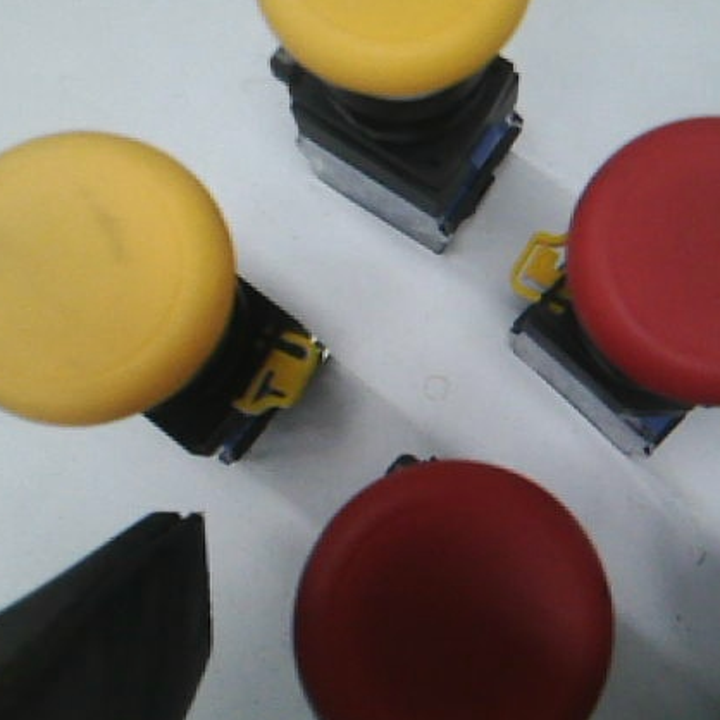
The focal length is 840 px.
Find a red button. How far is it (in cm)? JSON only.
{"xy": [455, 614], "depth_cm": 10.0}
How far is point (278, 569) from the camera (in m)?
0.175
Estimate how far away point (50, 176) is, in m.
0.109
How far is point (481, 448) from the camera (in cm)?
18.0
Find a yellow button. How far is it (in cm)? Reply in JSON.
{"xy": [80, 278], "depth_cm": 10.7}
